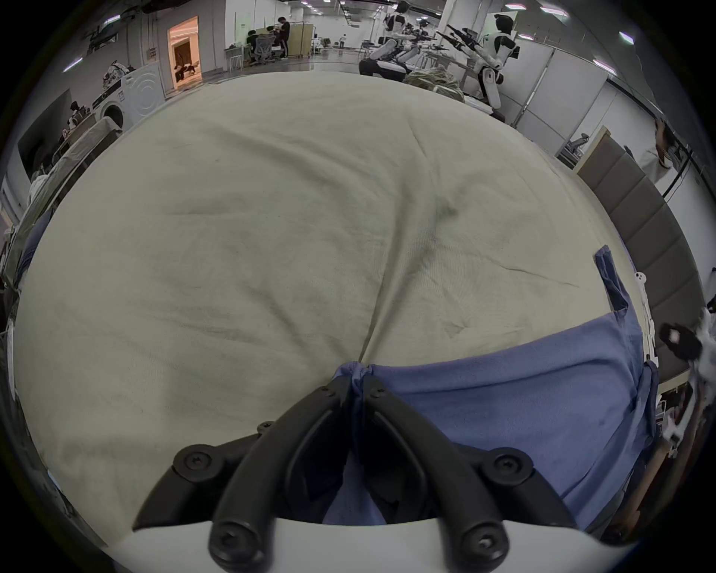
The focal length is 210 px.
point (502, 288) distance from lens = 13.5 cm
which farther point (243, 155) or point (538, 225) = point (538, 225)
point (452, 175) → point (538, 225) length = 12.7 cm
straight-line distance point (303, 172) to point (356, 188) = 4.8 cm
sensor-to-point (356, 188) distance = 15.2 cm
